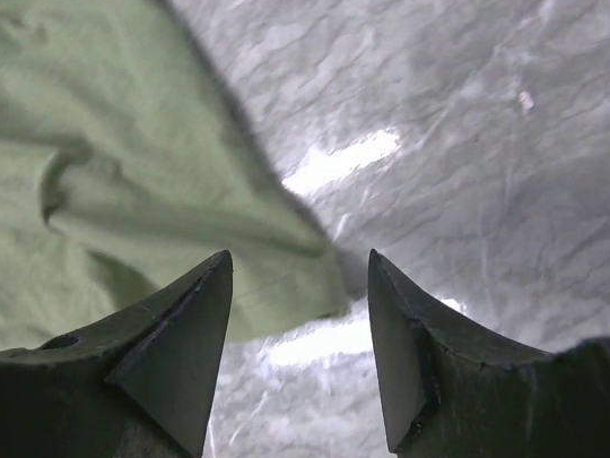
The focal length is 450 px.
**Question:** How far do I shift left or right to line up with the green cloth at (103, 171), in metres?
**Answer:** Left by 0.111 meters

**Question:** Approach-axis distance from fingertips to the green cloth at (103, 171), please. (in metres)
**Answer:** 0.089 meters

